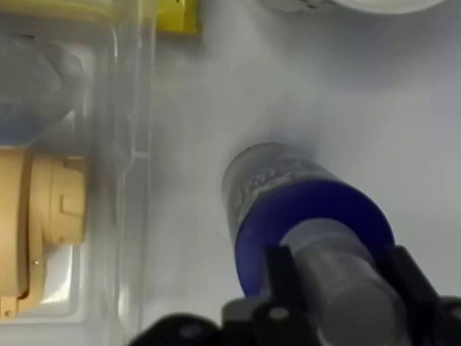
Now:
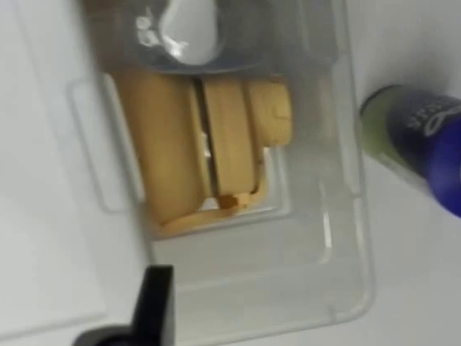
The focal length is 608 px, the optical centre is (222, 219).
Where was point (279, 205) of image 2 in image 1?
[72, 310]
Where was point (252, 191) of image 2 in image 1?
[20, 296]
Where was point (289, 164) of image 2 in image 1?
[91, 267]
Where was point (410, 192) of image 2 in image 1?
hidden
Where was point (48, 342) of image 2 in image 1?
out of view
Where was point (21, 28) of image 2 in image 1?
out of view
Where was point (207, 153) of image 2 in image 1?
out of view
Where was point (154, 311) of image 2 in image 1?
on the gripper
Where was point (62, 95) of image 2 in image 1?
out of view
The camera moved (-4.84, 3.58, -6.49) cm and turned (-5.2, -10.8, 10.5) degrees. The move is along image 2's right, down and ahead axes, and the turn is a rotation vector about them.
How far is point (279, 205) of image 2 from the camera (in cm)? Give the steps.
Same point in image 1: (72, 310)
Lens distortion: small
Corrected for the turn = (72, 310) rotated by (5.2, 10.8, -10.5) degrees = (203, 267)
Disparity in x = 203 - 279 = -76 px
Pixels from centre = 203 - 222 = -19 px
Depth = (focal length * move right - pixels from centre * move ahead) / disparity = (608 * (-4.84) - (-19) * (-6.49)) / (-76) = (-2942.72 - 123.31) / (-76) = -3066.03 / (-76) = 40.3 cm
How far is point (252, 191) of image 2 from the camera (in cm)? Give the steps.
Same point in image 1: (20, 296)
Lens distortion: small
Corrected for the turn = (20, 296) rotated by (5.2, 10.8, -10.5) degrees = (153, 262)
Disparity in x = 153 - 252 = -99 px
Pixels from centre = 153 - 222 = -69 px
Depth = (focal length * move right - pixels from centre * move ahead) / disparity = (608 * (-4.84) - (-69) * (-6.49)) / (-99) = (-2942.72 - 447.81) / (-99) = -3390.53 / (-99) = 34.2 cm
